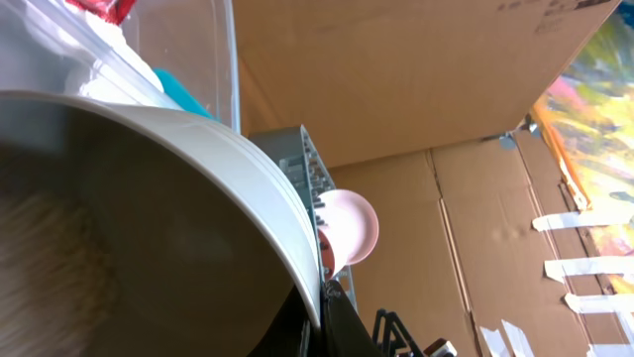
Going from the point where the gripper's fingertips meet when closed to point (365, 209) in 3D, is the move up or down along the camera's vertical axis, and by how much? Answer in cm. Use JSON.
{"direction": "down", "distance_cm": 4.2}

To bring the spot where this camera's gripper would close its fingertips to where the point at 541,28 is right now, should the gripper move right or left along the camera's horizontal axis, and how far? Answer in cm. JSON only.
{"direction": "right", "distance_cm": 48.1}

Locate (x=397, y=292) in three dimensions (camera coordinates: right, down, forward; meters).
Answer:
(0.267, 0.375, 1.072)

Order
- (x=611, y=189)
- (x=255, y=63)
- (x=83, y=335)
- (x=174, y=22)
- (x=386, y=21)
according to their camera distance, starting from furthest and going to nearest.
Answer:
(x=611, y=189)
(x=255, y=63)
(x=386, y=21)
(x=174, y=22)
(x=83, y=335)

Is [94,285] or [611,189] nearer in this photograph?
[94,285]

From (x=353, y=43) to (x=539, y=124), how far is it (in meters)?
0.920

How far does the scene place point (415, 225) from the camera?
3.742 ft

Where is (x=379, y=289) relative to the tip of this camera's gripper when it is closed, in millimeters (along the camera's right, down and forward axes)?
(210, 335, 988)

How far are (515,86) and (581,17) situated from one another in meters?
0.227

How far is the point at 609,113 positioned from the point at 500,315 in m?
0.845

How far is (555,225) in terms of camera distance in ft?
3.460

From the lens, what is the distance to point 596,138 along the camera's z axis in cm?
113.4

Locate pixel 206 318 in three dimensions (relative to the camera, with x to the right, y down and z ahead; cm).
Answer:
(-4.8, 6.0, 13.8)

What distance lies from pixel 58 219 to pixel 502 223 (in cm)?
121.9

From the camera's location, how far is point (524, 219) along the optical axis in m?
1.078

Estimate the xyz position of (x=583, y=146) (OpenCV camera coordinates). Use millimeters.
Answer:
(945, -118, 1131)

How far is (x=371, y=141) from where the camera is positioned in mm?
1074

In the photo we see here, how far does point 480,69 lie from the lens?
791mm

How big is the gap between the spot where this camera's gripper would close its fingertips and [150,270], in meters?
0.081

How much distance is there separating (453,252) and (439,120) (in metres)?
0.445

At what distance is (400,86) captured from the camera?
82.0cm

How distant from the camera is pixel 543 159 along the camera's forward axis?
1.137 m

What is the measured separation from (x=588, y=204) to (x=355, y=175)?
788mm

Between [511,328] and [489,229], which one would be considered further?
[489,229]

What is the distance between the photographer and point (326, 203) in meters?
0.813

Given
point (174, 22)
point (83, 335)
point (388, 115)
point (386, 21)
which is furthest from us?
point (388, 115)

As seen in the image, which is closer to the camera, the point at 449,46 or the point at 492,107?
the point at 449,46
